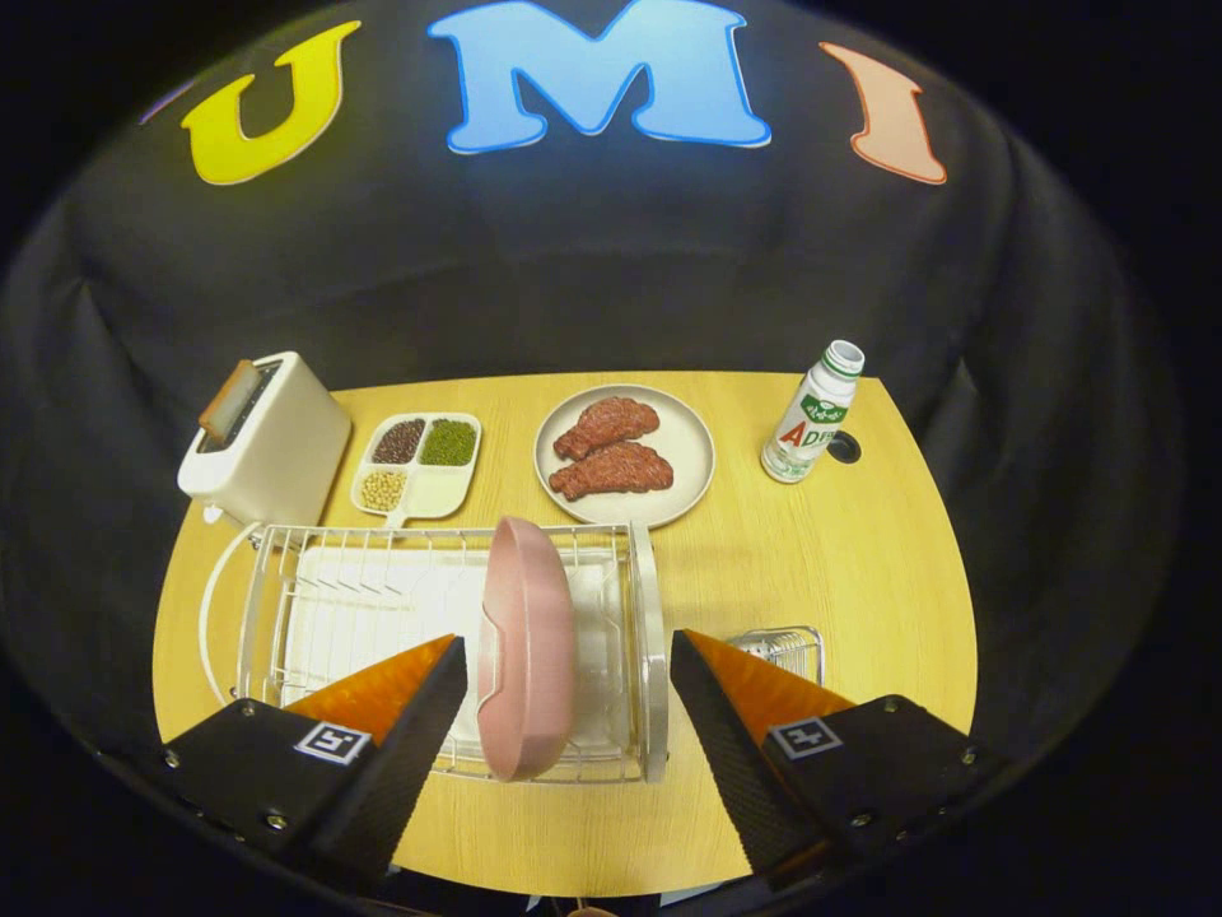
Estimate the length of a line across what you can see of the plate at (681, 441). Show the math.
Actual size ≈ 20.6 cm
Edge pixels: (535, 448), (714, 460)
Size in the image = sqrt((714 - 535)^2 + (460 - 448)^2) = 179 px
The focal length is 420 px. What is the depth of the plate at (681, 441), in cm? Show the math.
Depth = focal length * actual size / size in the image = 420 * 20.6 / 179 = 48.3 cm
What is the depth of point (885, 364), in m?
0.533
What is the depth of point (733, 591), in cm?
37.0
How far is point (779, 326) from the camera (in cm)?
49.2
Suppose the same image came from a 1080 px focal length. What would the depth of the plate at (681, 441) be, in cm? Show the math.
Depth = focal length * actual size / size in the image = 1080 * 20.6 / 179 = 124.3 cm
